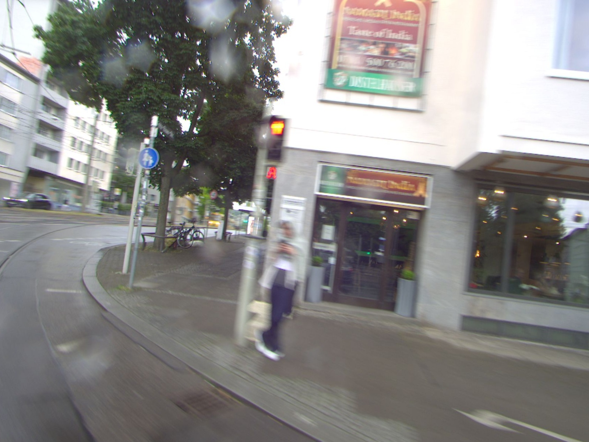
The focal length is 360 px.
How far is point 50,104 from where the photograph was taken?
47.3 meters

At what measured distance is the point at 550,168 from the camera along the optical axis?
21.8 feet

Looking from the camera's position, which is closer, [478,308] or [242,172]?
[478,308]

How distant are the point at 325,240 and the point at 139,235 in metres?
16.3

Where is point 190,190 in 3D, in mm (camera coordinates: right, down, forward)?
(-4846, -1343, 17162)

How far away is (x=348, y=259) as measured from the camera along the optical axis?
7860 millimetres

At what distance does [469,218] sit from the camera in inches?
285

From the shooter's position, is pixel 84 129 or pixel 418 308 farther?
pixel 84 129

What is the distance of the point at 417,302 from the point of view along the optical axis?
7.34 metres

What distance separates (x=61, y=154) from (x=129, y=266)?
157 feet

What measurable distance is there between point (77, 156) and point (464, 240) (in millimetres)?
56106

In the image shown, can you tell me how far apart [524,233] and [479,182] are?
33.7 feet

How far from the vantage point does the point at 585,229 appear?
24.0 feet

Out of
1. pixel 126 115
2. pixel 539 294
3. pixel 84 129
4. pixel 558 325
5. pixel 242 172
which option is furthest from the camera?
pixel 84 129

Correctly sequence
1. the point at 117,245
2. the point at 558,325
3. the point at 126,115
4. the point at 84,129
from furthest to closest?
the point at 84,129
the point at 117,245
the point at 126,115
the point at 558,325

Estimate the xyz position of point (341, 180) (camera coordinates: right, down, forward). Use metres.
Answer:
(0.98, -0.80, 7.51)

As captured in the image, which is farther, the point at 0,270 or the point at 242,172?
the point at 242,172

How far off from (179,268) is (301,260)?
6.71m

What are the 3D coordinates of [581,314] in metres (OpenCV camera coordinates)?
(5.58, 1.74, 6.89)

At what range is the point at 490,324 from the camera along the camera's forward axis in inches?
278

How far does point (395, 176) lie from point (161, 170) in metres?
9.83

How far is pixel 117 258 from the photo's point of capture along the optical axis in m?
11.0

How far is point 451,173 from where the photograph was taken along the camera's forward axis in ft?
24.0
